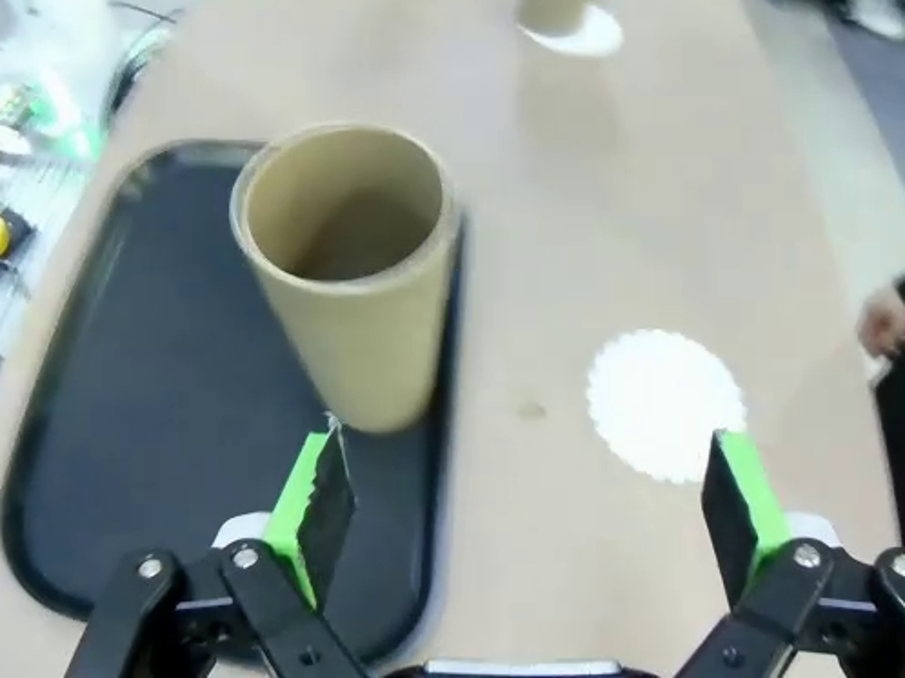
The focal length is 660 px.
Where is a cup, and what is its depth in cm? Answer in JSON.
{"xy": [346, 215], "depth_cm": 30.9}
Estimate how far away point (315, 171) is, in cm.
27.9
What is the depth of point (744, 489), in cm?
10.7
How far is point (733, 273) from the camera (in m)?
0.456
